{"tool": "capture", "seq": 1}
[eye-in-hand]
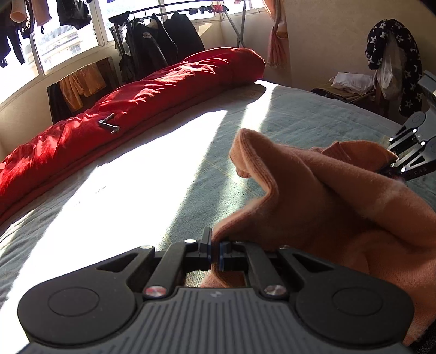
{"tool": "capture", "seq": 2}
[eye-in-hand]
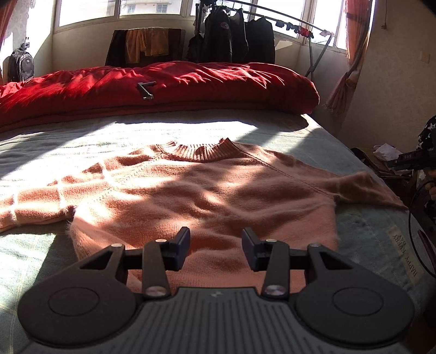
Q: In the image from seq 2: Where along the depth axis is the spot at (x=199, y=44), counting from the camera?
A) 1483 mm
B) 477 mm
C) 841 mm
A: A
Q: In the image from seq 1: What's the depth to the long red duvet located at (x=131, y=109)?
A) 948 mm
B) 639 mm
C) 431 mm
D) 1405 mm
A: B
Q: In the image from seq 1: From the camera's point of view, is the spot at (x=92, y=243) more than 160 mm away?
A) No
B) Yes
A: B
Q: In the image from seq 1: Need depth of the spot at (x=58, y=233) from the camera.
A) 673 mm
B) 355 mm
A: B
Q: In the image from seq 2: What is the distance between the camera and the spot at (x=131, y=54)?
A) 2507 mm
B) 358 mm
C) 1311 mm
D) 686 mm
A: C
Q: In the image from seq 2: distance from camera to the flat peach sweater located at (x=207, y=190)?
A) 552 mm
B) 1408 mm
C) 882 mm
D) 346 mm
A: D
